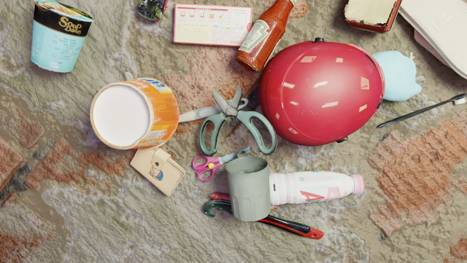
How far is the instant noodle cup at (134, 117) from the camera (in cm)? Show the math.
Edges: (89, 114), (179, 114)
Real span across the line of sight ≈ 17.3 cm
Span in pixels = 179 − 89 = 90 px
Focal length ≈ 330 px
Distance = focal length × real span / span in pixels = 330 × 17.3 / 90 = 63.4 cm
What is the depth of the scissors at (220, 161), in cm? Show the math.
Edges: (192, 162), (250, 152)
Real span across the line of sight ≈ 12.9 cm
Span in pixels = √((250 − 192)² + (162 − 152)²) = 59 px
Distance = focal length × real span / span in pixels = 330 × 12.9 / 59 = 72.2 cm
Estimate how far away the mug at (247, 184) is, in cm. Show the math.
Edges: (245, 156), (254, 221)
Real span across the line of sight ≈ 13.4 cm
Span in pixels = √((254 − 245)² + (221 − 156)²) = 66 px
Distance = focal length × real span / span in pixels = 330 × 13.4 / 66 = 67.0 cm
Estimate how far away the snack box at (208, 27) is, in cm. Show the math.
Edges: (173, 23), (251, 27)
Real span across the line of sight ≈ 15.8 cm
Span in pixels = √((251 − 173)² + (27 − 23)²) = 78 px
Distance = focal length × real span / span in pixels = 330 × 15.8 / 78 = 66.8 cm
